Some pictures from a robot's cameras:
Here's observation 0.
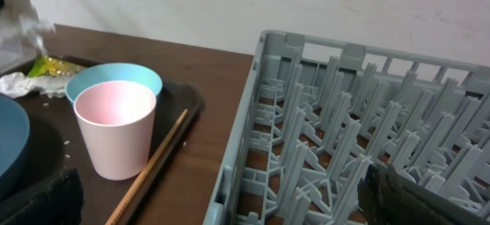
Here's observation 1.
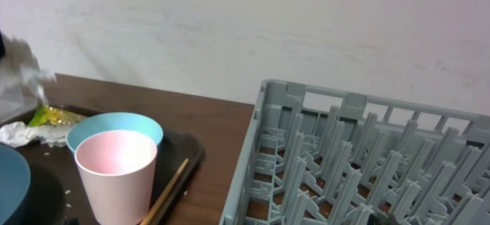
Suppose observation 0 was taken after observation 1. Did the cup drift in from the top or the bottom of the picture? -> The bottom.
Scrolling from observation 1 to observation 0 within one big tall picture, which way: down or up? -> Down.
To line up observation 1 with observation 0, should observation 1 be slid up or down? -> Up.
